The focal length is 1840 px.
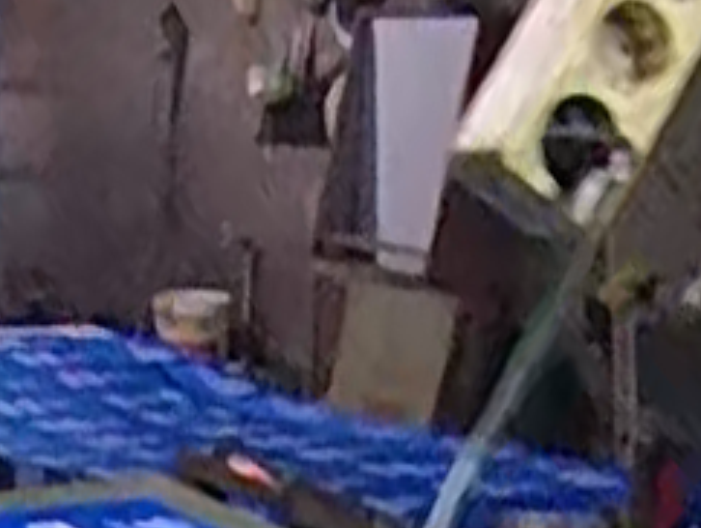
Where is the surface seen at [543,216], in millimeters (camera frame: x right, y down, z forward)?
(73, -18, 717)

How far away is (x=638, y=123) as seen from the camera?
2.400 ft

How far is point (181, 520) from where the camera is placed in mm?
2224

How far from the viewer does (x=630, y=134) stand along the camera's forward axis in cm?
71.8

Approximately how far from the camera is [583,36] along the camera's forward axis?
725mm

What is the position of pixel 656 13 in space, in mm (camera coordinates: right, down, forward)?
(117, -97, 732)

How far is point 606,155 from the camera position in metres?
0.712

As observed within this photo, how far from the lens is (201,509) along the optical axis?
2.232 meters

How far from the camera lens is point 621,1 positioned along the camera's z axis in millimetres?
730

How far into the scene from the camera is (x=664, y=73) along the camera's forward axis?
73.7cm

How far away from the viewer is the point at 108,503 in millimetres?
2251

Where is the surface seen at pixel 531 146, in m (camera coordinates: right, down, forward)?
(0.068, -0.044, 0.707)
